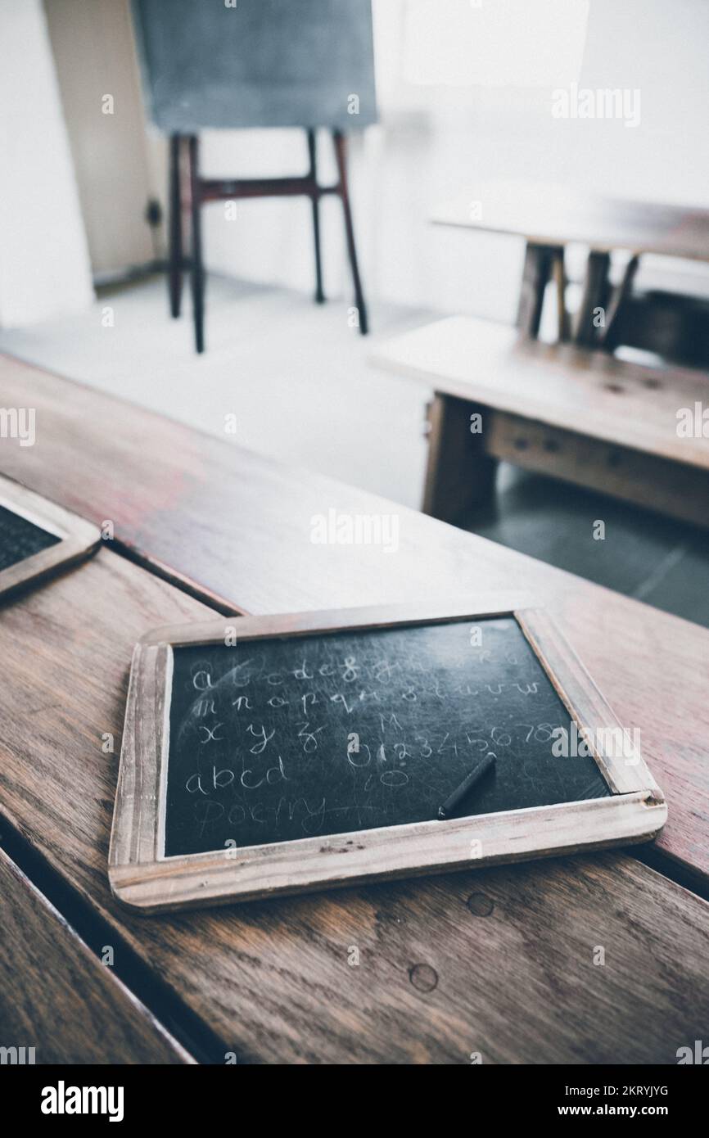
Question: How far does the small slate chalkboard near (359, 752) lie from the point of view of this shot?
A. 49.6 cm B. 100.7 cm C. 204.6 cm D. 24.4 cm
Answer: A. 49.6 cm

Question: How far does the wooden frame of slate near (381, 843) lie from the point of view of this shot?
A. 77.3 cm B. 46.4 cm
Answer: B. 46.4 cm

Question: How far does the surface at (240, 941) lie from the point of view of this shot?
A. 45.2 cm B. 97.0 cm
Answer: A. 45.2 cm

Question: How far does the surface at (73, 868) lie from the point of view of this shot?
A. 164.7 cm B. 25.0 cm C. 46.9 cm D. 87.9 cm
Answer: C. 46.9 cm

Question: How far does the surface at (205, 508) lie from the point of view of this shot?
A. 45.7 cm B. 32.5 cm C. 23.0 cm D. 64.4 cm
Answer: D. 64.4 cm

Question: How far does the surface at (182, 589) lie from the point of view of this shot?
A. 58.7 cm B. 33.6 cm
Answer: A. 58.7 cm

